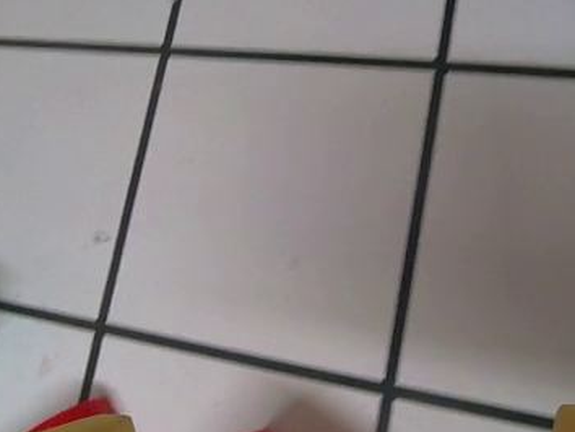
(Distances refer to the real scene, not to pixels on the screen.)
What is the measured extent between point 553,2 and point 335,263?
0.10 m

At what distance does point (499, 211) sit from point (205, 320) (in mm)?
98

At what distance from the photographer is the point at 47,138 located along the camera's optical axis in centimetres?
24.4

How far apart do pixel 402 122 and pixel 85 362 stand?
132 millimetres

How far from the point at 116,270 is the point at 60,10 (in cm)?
10.8

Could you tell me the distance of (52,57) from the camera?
0.825ft

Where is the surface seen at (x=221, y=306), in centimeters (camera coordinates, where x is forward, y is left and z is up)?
(20.7, 2.1, -2.9)

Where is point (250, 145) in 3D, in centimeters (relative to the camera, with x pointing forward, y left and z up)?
(21.5, 1.2, 2.4)

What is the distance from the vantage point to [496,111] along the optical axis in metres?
0.19

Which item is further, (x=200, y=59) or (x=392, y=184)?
(x=200, y=59)

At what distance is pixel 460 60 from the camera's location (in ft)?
0.65

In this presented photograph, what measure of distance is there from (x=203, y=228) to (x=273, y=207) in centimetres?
2.5

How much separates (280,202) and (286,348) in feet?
0.15

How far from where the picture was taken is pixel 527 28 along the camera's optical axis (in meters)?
0.19

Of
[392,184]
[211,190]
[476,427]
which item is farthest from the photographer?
[211,190]

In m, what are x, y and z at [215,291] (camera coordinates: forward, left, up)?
(0.209, 0.023, -0.024)

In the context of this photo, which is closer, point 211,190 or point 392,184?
point 392,184

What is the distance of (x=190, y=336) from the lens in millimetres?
208

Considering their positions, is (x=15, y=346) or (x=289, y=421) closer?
(x=289, y=421)

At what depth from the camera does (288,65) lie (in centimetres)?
21.6

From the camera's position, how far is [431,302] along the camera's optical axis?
0.607ft

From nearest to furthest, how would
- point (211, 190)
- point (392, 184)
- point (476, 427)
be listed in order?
point (476, 427) < point (392, 184) < point (211, 190)

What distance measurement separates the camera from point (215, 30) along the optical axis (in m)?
0.23
